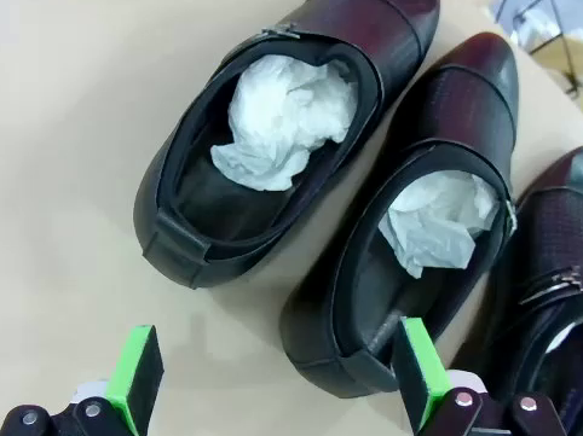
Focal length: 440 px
What's the camera-distance offset of pixel x=566, y=69 beyond pixel x=154, y=135? Measure in centimeters. Digits only.
Answer:
89.3
Estimate depth: pixel x=80, y=149. Measure in centimeters. Digits only.
Answer:
24.8
i need the depth for pixel x=109, y=7
Measure in centimeters. Digits only.
Answer:
26.3
Q: distance between pixel x=154, y=135 and pixel x=78, y=111? Measure in centimeters. Digits only.
Answer:
5.4
Tell me the distance from the viewpoint to pixel x=229, y=29. Measure in centimeters. Digits only.
Answer:
27.8
